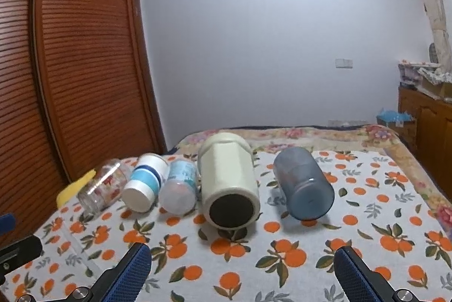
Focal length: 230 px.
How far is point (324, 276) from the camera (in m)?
0.210
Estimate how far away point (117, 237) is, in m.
0.296
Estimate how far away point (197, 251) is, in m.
0.263
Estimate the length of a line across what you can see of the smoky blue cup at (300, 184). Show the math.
Real span: about 5.8 cm
Endpoints: (284, 195), (322, 170)
Apparent span = sqrt((322 - 284)^2 + (195 - 170)^2) = 45 px
